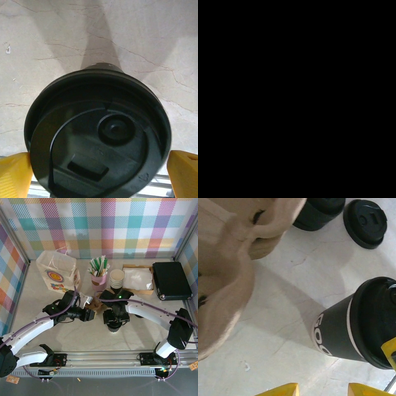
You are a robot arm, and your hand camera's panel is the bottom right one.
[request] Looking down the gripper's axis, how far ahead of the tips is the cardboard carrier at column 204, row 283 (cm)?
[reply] about 10.0 centimeters
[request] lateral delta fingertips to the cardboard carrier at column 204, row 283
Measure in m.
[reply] left 0.103 meters
